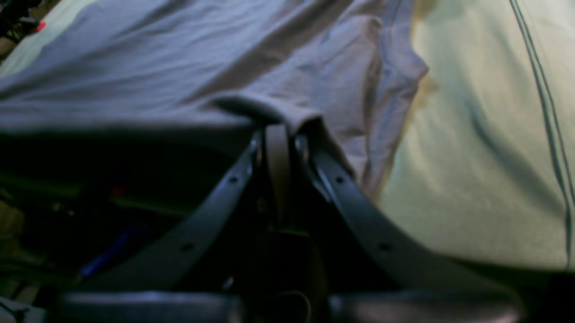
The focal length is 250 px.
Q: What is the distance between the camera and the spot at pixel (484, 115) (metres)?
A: 0.199 metres
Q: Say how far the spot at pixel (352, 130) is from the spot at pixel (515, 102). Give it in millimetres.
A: 138 millimetres
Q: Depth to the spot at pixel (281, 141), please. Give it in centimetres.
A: 10.2 centimetres
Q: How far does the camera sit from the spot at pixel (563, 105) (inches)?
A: 7.5 inches
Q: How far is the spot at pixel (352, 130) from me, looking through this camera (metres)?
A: 0.194 metres
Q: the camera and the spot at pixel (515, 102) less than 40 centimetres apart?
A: yes
